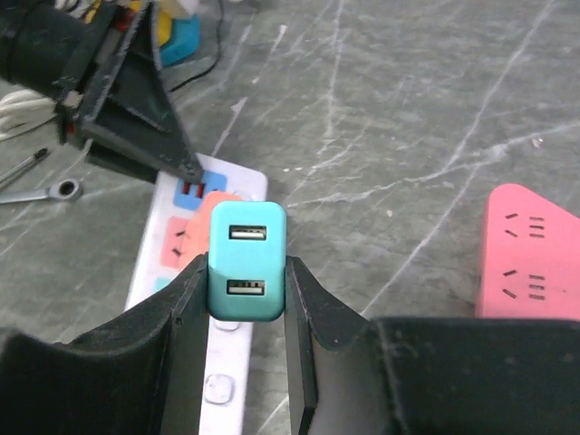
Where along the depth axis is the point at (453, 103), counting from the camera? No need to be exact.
14 inches

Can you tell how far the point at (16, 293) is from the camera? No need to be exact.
12 inches

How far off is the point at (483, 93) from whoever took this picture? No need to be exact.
14 inches

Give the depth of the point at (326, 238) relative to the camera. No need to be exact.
12 inches

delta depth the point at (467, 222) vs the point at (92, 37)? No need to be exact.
3 inches

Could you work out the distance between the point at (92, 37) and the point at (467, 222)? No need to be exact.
11 inches

